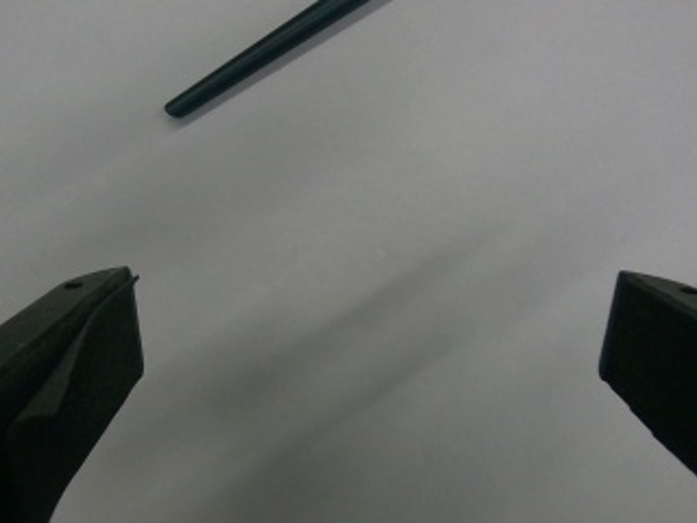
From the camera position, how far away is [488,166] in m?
0.137

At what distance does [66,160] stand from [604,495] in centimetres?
17.7

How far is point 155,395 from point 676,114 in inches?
6.67

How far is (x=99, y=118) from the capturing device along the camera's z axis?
0.125 m

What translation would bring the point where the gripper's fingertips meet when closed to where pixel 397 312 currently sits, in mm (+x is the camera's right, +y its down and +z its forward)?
(10, 7, 19)

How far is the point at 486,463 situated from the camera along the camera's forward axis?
0.134 m

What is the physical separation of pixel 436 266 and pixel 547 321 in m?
0.036

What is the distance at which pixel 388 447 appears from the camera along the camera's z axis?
0.429 feet

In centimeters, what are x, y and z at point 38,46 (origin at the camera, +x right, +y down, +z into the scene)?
(-8.4, -5.8, 12.4)

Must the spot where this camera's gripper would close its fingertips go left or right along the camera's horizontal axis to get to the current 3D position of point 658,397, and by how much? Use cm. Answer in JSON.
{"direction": "right", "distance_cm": 4.8}

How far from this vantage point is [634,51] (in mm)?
143

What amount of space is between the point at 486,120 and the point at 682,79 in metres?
0.061

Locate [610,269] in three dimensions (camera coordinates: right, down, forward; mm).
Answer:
(75, 2, 140)

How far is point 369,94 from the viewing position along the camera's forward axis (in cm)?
13.4

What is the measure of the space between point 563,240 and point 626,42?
6.2 centimetres

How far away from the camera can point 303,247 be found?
13.0cm

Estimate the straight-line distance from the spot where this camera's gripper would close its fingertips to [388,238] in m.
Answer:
0.025

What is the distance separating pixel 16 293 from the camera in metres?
0.121

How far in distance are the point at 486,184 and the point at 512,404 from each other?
6.3cm

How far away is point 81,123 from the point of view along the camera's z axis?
0.407ft

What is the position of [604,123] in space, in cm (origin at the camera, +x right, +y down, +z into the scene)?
(7.4, -4.0, 14.1)

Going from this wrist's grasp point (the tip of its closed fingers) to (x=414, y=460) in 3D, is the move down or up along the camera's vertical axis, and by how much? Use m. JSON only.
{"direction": "down", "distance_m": 0.048}

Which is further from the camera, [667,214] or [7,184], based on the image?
[667,214]
